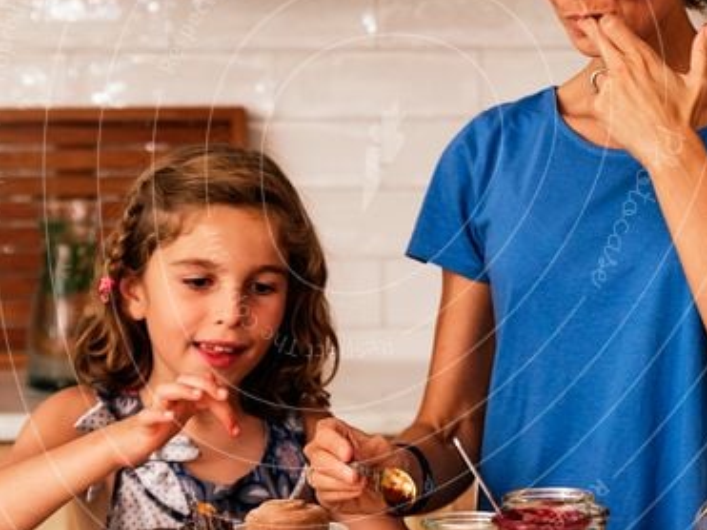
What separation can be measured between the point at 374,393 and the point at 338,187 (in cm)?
35

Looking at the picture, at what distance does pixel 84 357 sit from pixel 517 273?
374mm

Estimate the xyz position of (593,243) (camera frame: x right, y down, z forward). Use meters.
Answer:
(0.17, -0.02, 1.25)

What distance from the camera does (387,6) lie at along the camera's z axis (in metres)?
2.15

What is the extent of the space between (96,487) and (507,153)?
40 centimetres

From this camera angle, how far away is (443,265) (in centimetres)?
132

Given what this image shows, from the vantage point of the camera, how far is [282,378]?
1.39 meters

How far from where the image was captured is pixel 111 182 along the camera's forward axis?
2.12m

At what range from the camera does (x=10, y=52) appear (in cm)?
216

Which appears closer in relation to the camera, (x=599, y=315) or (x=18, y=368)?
(x=599, y=315)

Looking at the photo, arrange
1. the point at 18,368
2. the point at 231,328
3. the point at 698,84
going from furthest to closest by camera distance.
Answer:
the point at 18,368, the point at 231,328, the point at 698,84

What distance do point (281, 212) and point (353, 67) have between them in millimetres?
828

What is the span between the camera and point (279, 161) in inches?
84.4

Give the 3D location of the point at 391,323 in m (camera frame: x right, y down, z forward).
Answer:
(0.04, 0.07, 2.12)

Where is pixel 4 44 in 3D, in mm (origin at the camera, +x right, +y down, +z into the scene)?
(-416, -263, 2166)

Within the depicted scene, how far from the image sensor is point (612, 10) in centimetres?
120

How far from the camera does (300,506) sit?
109cm

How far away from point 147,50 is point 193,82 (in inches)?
2.9

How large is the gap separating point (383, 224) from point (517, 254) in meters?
0.87

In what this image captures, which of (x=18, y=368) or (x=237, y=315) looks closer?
(x=237, y=315)

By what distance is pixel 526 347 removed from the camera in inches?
50.0

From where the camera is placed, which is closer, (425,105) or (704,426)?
(704,426)

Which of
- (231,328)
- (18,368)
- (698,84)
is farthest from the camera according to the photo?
(18,368)
